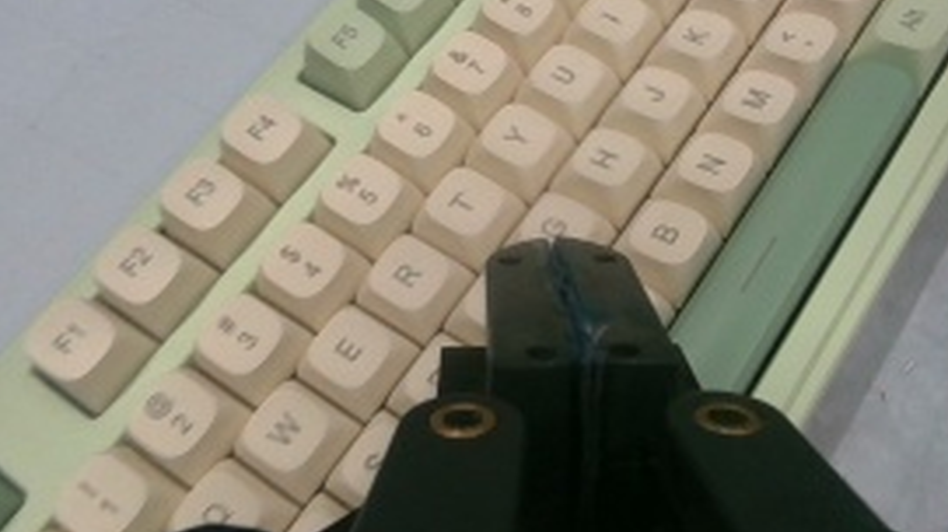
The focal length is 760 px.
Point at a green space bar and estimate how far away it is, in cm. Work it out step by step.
Location: (760, 274)
Edge pixels: (757, 198), (831, 244)
Size in the image = sqrt((831 - 757)^2 + (244 - 198)^2) = 87 px
Real size: about 1.7 cm
Depth = focal length * real size / size in the image = 760 * 1.7 / 87 = 14.9 cm
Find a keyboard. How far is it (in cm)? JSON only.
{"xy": [687, 99], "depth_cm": 15.8}
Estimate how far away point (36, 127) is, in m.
0.223
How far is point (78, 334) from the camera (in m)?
0.144
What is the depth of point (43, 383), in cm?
15.1
